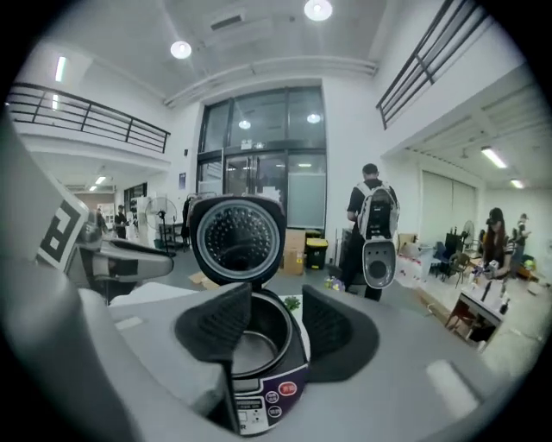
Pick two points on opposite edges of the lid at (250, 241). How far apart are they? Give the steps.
True size ~ 25.6 cm
Opposite edges: (191, 241), (283, 241)
Size in pixels = 283 - 191 = 92 px
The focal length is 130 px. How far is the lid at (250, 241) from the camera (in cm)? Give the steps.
Depth = focal length * true size / size in pixels = 130 * 25.6 / 92 = 36.2 cm
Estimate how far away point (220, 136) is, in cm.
314.2
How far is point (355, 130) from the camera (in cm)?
221.2
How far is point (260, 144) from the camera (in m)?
2.84
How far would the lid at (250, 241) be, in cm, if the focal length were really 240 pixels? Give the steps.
Depth = focal length * true size / size in pixels = 240 * 25.6 / 92 = 66.8 cm
